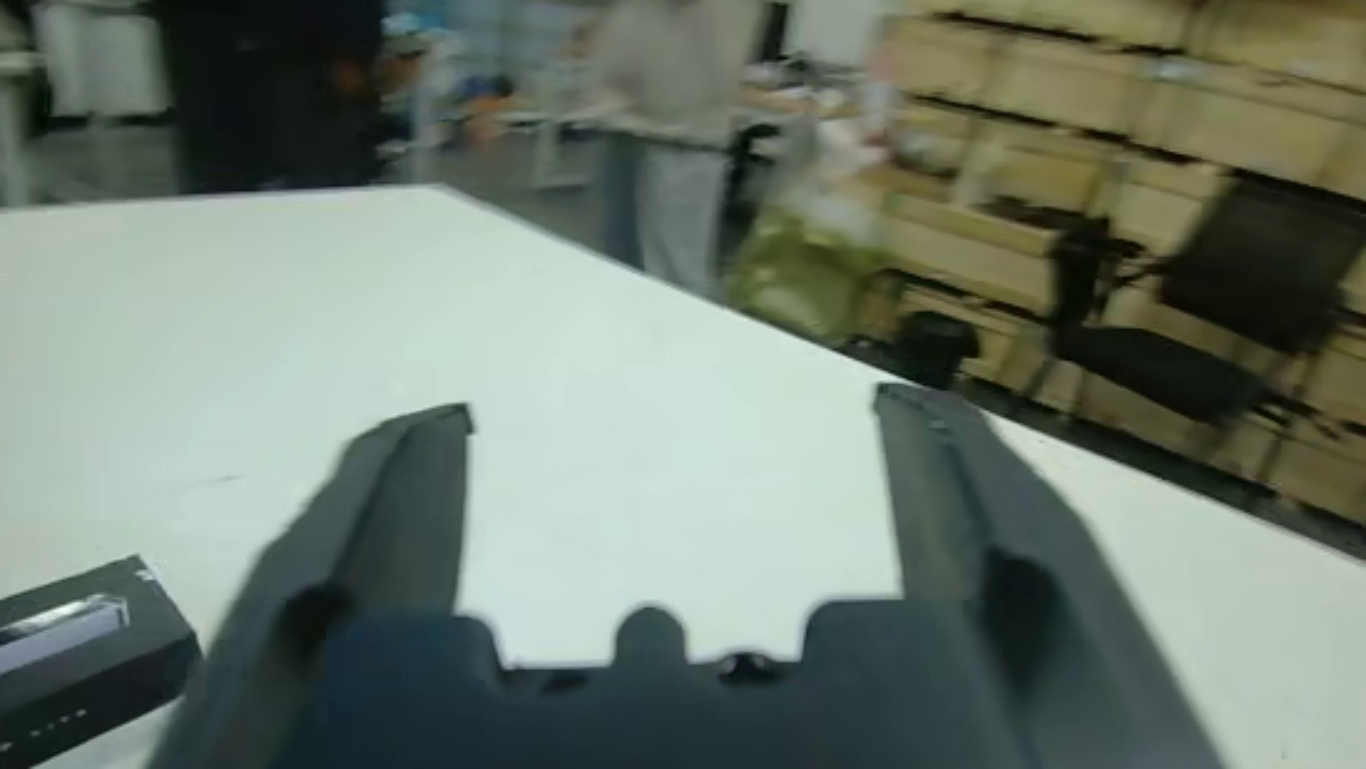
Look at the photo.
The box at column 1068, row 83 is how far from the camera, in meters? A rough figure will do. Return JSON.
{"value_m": 2.4}
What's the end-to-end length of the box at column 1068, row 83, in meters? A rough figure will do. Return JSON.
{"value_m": 0.4}
